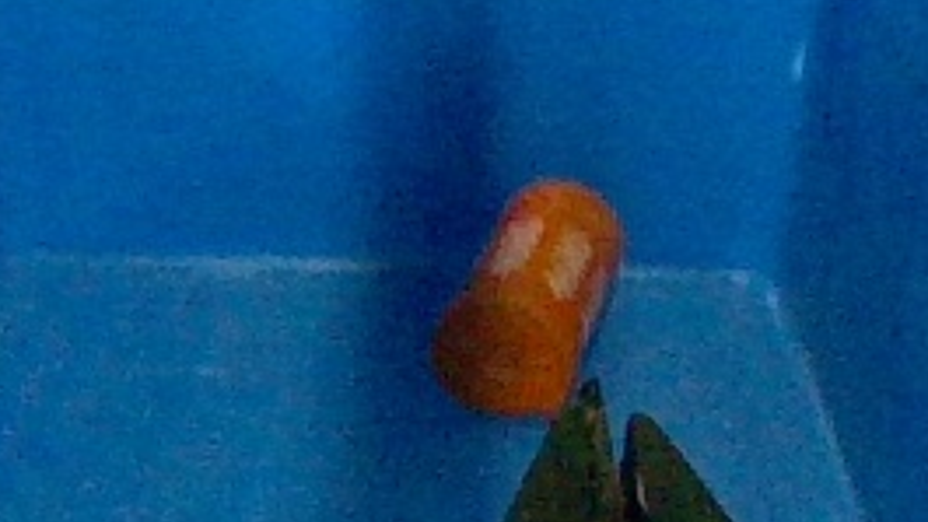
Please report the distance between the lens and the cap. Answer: about 41.2 cm
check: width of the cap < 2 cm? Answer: no
